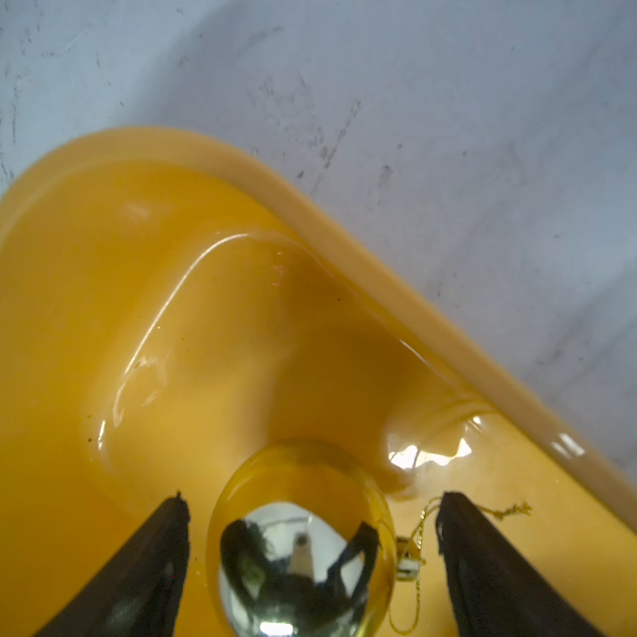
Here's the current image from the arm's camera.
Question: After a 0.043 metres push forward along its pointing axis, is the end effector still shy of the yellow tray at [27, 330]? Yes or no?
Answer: no

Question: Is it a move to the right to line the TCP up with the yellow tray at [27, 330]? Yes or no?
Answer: no

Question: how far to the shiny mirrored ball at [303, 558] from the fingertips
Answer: 0.6 inches from the fingertips.

